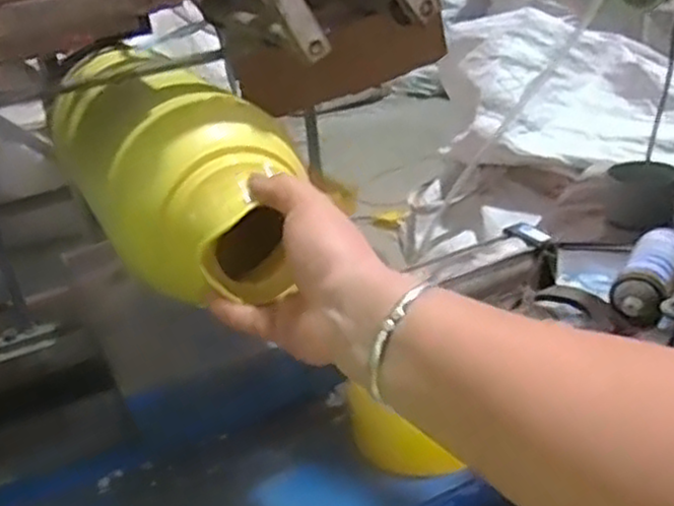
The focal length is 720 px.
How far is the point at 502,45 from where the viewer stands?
1599mm

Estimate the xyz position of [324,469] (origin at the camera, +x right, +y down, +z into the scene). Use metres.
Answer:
(-0.011, 0.185, 0.609)

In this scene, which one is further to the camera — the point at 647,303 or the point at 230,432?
the point at 647,303

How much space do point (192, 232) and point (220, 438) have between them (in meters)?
0.257

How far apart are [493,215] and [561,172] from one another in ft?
0.583

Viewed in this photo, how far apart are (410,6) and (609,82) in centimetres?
116.2

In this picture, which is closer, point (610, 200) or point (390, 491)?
point (390, 491)

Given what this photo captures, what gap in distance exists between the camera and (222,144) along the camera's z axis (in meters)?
0.471

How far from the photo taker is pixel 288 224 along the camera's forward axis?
402 millimetres

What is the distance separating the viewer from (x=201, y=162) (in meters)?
0.470

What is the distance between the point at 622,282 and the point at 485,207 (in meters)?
0.739

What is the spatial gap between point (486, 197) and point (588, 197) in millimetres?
453

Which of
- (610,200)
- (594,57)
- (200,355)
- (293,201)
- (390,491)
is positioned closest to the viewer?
(293,201)

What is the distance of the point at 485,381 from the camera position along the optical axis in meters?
0.322

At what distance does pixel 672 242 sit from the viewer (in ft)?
3.223

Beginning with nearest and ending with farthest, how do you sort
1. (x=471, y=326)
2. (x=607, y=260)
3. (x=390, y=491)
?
(x=471, y=326) → (x=390, y=491) → (x=607, y=260)

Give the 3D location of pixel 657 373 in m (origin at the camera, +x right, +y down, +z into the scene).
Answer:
(0.125, 0.048, 0.297)

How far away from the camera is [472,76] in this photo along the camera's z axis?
1.609 metres

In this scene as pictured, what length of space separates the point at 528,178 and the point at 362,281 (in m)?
1.311

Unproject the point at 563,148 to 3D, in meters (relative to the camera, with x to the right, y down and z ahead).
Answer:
(0.451, -0.206, 1.524)

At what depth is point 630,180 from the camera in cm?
116.6

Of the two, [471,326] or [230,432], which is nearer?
[471,326]

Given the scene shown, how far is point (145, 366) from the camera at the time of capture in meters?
0.655
